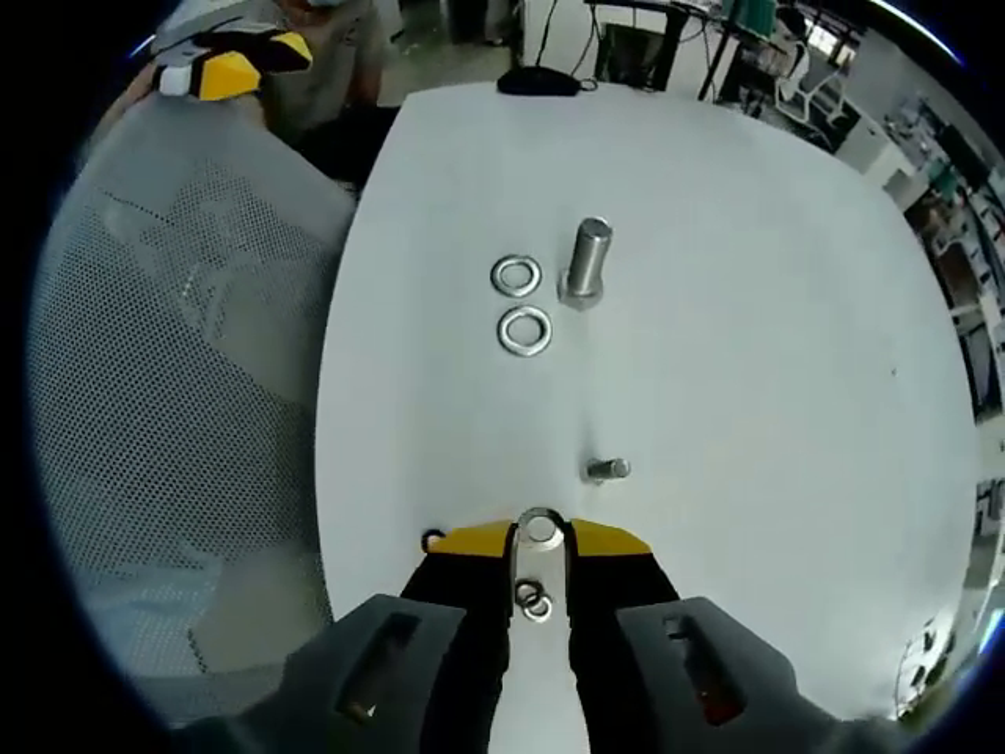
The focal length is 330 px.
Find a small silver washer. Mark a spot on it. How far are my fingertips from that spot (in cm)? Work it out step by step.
Where the fingertips would meet: at (555, 512), depth ≈ 12.8 cm
Small silver washer: at (518, 349), depth ≈ 21.8 cm
Ahead = object depth - fingertip depth = 21.8 - 12.8 = 9.0 cm
Right of the fingertips ≈ -1.7 cm
Down from the fingertips ≈ -7.4 cm
Distance = sqrt(ahead^2 + right^2 + down^2) = sqrt(9.0^2 + (-1.7)^2 + (-7.4)^2) = 11.8 cm
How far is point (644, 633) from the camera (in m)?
0.047
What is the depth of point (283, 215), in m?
0.198
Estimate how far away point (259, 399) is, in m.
0.188
